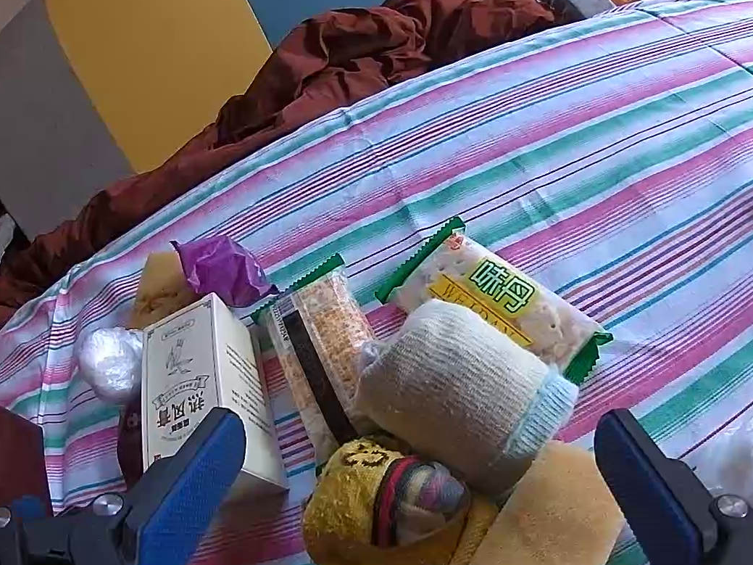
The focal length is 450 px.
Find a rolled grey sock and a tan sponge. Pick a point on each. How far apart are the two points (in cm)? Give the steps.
Rolled grey sock: at (464, 383), depth ≈ 14.7 cm
Tan sponge: at (543, 535), depth ≈ 11.0 cm
Offset in the image plane ≈ 4.4 cm
Depth offset = 14.7 − 11.0 = 3.7 cm
Straight-line distance = √(offset in the image plane² + depth offset²) = √(4.4² + 3.7²) = 5.7 cm
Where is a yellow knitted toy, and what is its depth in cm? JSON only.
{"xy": [385, 528], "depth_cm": 13.4}
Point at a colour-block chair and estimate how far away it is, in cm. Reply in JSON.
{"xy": [175, 14], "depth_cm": 64.2}
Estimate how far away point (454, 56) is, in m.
0.51
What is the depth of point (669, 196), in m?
0.23
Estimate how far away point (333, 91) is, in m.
0.47
